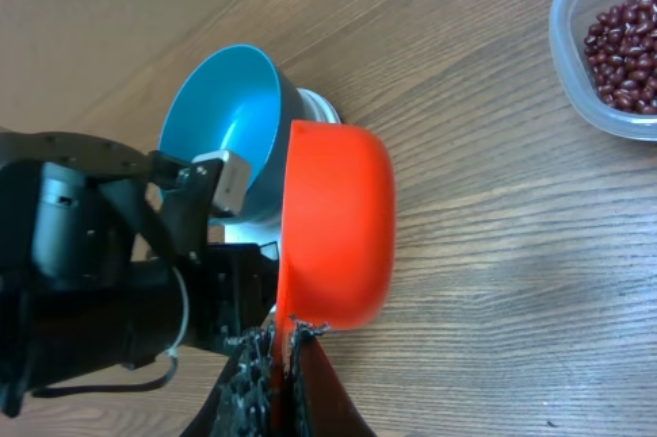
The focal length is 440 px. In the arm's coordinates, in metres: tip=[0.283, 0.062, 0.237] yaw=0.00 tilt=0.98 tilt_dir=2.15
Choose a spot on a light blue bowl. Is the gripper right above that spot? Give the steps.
Light blue bowl: pixel (237, 103)
Going straight down, the gripper lands at: (537, 349)
Offset right in the picture: about -0.233 m
Offset up in the picture: about 0.238 m
Picture right, in the arm's axes = (cos(yaw), sin(yaw)) = (cos(0.00), sin(0.00)) = (1.000, 0.000)
Picture up, in the arm's axes = (-sin(yaw), cos(yaw)) = (0.000, 1.000)
Move = offset right * picture right + offset up * picture up = -0.233 * (1.000, 0.000) + 0.238 * (0.000, 1.000) = (-0.233, 0.238) m
Target = tip + move = (0.283, 0.062) + (-0.233, 0.238) = (0.050, 0.300) m
Length of the move = sqrt((-0.233)^2 + 0.238^2) = 0.333 m
Lined up (within 0.02 m)? 0.333 >= 0.02, so no
